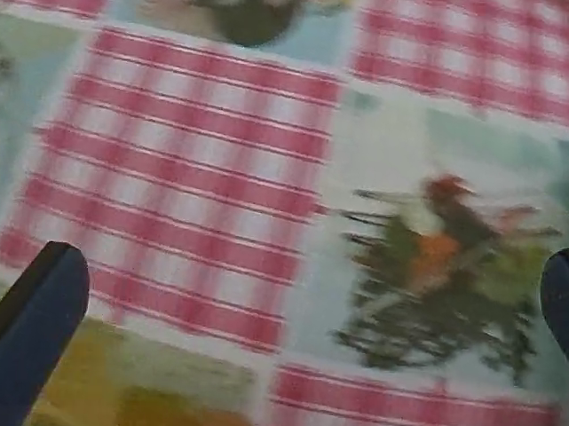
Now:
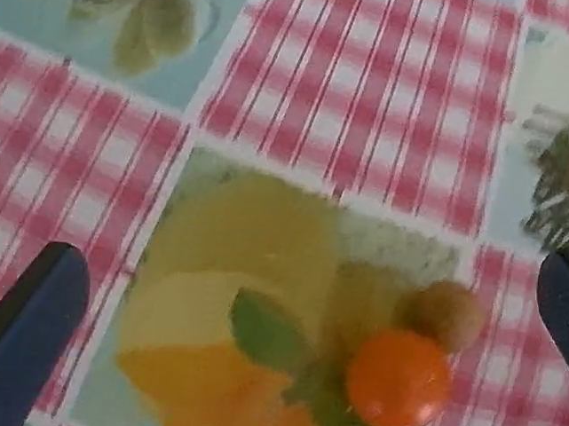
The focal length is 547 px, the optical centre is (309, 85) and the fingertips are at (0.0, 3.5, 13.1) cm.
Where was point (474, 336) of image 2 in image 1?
out of view
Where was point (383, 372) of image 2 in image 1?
out of view
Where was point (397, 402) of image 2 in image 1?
out of view
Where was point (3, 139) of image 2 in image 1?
out of view
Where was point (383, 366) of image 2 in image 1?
out of view
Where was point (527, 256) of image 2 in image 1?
[341, 372]
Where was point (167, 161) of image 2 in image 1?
out of view
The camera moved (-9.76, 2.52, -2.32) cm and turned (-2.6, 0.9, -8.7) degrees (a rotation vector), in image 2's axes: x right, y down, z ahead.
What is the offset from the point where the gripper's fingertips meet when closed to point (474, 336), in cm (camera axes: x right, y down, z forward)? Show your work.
Match in image 1: out of view, so can't triangulate
Depth by eye: about 17.6 cm
Right of the camera: about 5.9 cm
Down from the camera: about 9.0 cm
Offset = (right, down, depth) - fingertips = (5.9, 9.0, 17.6) - (0.0, 3.5, 13.1) = (5.9, 5.5, 4.5) cm
Between the fingers? no
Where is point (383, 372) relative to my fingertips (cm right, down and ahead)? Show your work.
Match in image 1: out of view, so can't triangulate
Depth by eye: about 15.3 cm
Right of the camera: about 2.3 cm
Down from the camera: about 9.0 cm
Offset = (right, down, depth) - fingertips = (2.3, 9.0, 15.3) - (0.0, 3.5, 13.1) = (2.3, 5.5, 2.2) cm
Between the fingers? no
